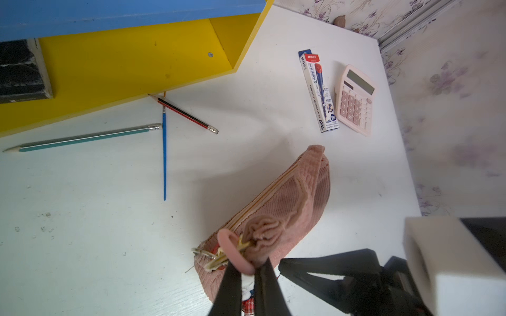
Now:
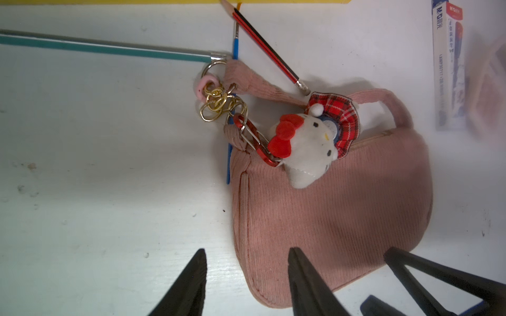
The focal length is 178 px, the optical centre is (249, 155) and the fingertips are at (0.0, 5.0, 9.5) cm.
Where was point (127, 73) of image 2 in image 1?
[98, 149]
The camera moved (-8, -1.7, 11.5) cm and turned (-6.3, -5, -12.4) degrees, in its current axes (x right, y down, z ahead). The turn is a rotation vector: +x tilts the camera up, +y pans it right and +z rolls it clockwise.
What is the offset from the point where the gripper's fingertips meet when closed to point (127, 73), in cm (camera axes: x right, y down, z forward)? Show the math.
In image 1: (98, 149)
Lens distortion: small, but non-square pixels can throw off triangulation
Depth ≈ 13.9 cm
Right of the camera ≈ -9.6 cm
Down from the camera ≈ -6.1 cm
From the fingertips = (right, down, depth) - fingertips = (-9.6, -6.1, 13.9) - (0.0, 5.0, 9.5) = (-9.6, -11.1, 4.4) cm
Between the fingers? no
